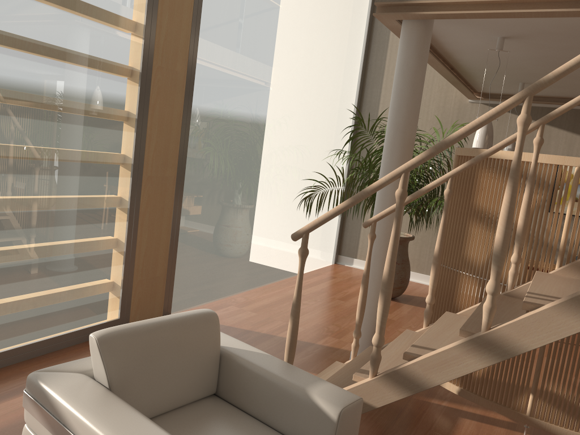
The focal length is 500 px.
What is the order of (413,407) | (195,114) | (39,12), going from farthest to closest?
(195,114) > (413,407) > (39,12)

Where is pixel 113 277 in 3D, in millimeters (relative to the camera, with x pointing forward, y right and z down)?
(3602, -1265, 433)

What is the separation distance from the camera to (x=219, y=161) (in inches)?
175

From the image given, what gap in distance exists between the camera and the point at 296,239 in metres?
2.36

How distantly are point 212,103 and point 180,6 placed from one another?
81 centimetres

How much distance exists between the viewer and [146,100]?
141 inches

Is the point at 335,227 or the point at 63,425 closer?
the point at 63,425

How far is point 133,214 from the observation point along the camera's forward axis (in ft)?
12.0

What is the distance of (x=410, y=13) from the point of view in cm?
309

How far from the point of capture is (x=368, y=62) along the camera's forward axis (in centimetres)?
685

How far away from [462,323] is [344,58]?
4392mm

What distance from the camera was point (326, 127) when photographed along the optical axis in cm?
619

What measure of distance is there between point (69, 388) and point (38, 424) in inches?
7.2

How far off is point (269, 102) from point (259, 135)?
0.35 metres

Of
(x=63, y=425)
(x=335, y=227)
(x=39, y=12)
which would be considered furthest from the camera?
(x=335, y=227)

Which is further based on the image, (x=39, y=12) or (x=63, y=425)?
(x=39, y=12)

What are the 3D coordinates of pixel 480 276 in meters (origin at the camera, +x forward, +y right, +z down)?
(3.08, 1.17, 0.36)

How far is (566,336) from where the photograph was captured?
1809 mm

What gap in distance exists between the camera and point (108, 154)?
3.37 m

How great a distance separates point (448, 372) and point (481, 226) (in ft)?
4.30

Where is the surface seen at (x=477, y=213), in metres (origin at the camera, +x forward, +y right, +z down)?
(3.11, 1.16, -0.02)

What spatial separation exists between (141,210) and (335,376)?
1.93m

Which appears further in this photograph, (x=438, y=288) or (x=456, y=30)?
(x=456, y=30)
